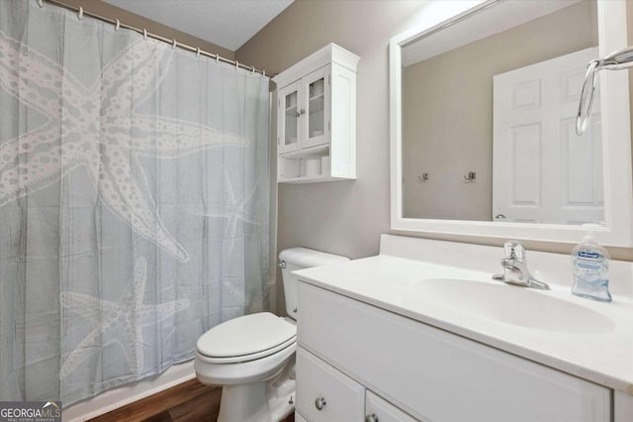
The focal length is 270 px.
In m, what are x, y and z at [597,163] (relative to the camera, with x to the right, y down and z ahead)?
(0.79, -0.13, 0.76)

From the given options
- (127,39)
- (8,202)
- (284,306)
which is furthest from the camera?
(284,306)

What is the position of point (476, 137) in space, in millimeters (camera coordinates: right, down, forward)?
(596, -275, 1009)

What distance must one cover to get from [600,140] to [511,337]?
0.68 meters

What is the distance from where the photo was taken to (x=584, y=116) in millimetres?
790

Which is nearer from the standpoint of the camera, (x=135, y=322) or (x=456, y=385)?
(x=456, y=385)

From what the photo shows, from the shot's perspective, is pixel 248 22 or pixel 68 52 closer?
pixel 68 52

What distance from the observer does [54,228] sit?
3.99 ft

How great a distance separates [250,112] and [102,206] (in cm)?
101

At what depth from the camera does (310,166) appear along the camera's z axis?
4.81 ft

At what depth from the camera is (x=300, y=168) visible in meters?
1.69

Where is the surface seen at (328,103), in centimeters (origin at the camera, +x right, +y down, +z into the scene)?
(6, -52, 130)

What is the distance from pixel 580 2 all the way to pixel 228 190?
1683 mm

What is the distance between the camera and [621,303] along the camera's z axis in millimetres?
656

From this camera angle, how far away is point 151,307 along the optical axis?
1.45m

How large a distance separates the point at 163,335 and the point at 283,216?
0.98 m

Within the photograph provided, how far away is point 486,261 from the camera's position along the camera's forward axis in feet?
3.03

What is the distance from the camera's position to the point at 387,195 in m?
1.25

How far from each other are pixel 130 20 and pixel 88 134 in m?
1.16

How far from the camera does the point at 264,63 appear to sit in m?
2.05

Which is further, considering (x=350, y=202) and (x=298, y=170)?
(x=298, y=170)

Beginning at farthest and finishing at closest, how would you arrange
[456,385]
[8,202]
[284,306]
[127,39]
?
[284,306]
[127,39]
[8,202]
[456,385]

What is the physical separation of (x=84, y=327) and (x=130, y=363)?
30 centimetres
